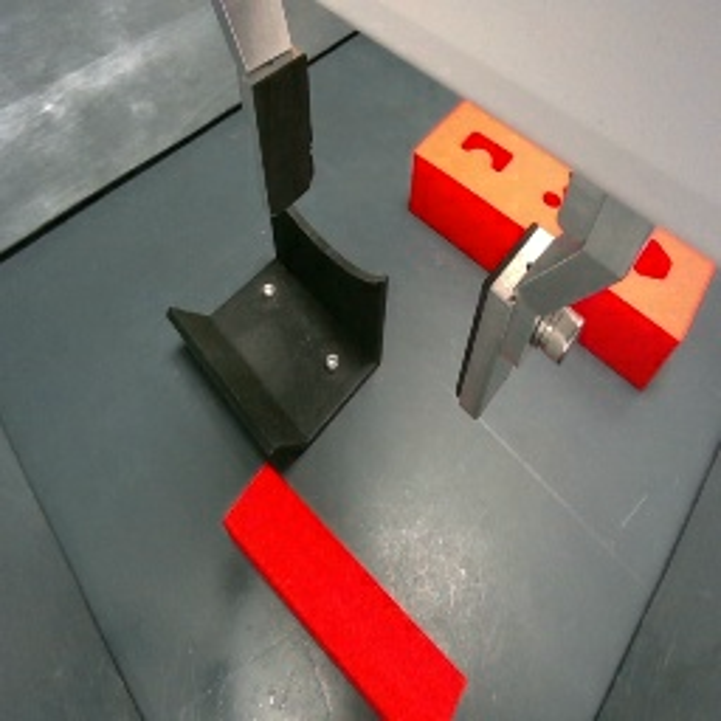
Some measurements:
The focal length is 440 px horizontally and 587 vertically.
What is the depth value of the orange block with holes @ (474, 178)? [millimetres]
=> 365 mm
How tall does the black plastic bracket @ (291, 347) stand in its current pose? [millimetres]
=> 59 mm
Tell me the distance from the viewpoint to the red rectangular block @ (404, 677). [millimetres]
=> 231 mm
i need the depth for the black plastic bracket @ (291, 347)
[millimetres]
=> 341 mm
